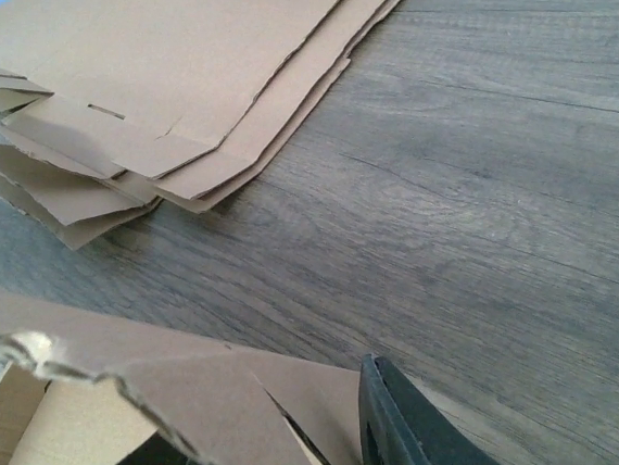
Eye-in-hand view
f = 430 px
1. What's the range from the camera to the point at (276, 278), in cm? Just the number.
26.1
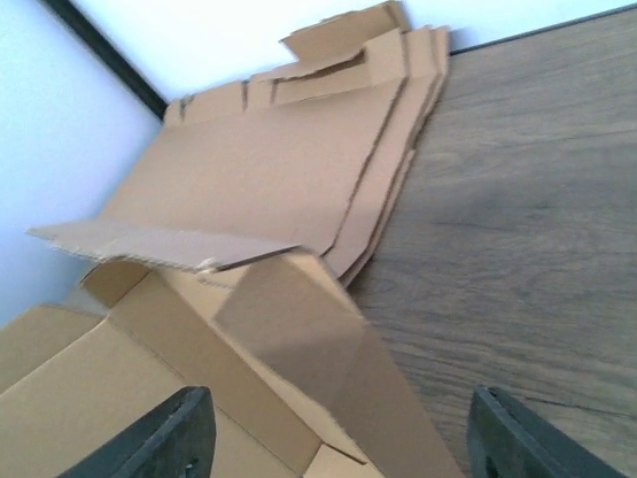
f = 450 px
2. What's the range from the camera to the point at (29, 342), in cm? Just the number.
19.8
